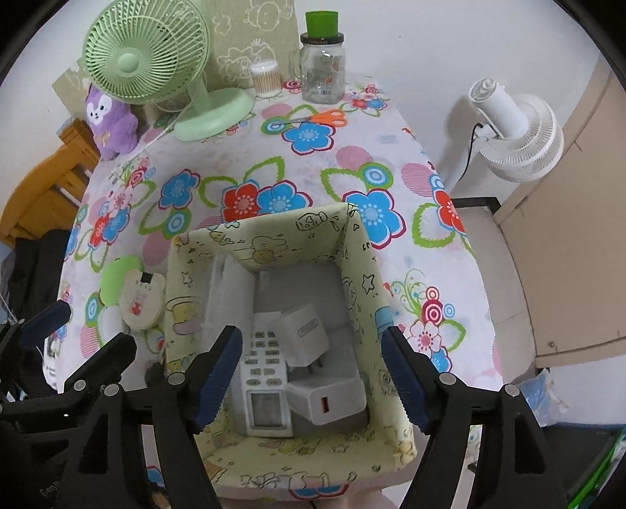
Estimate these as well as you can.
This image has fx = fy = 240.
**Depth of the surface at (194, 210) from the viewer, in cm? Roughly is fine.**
30

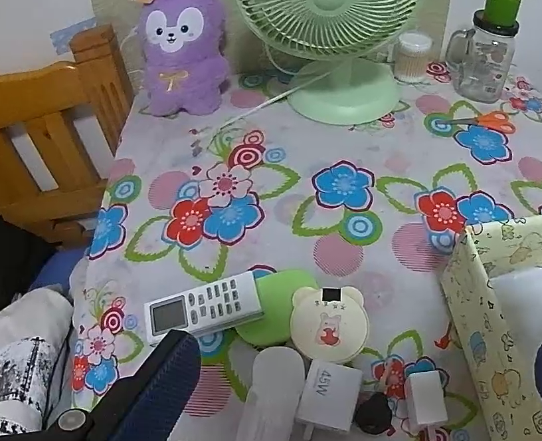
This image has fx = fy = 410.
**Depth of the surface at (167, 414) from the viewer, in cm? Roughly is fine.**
10

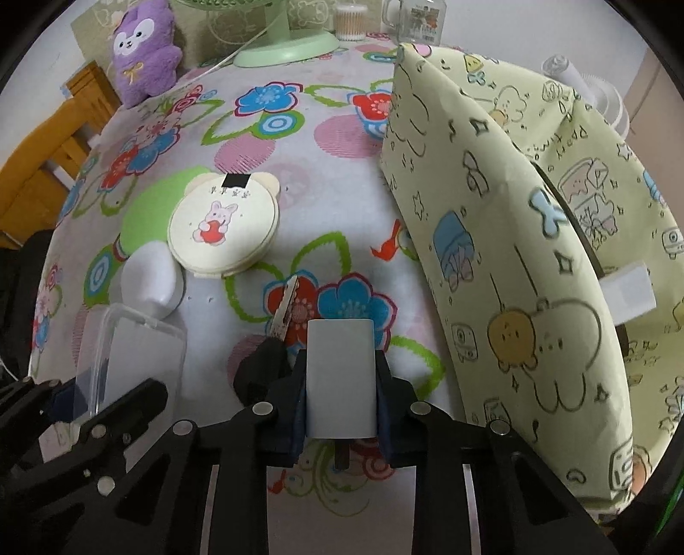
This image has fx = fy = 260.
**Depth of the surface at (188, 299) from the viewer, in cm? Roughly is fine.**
14

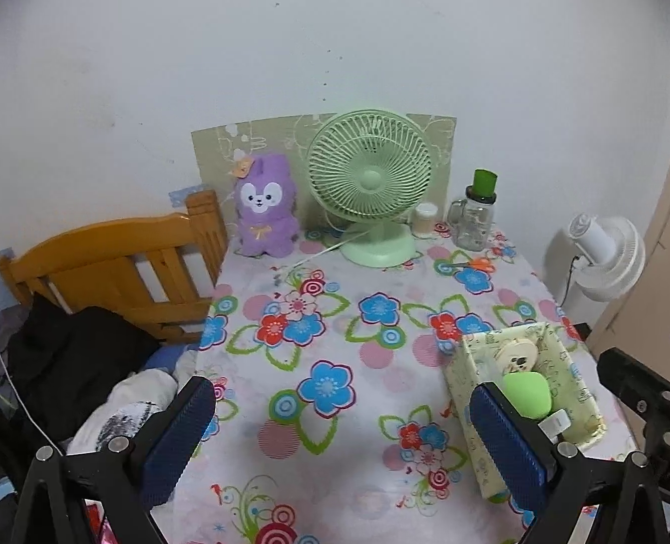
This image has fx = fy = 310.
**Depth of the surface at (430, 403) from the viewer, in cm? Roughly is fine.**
40

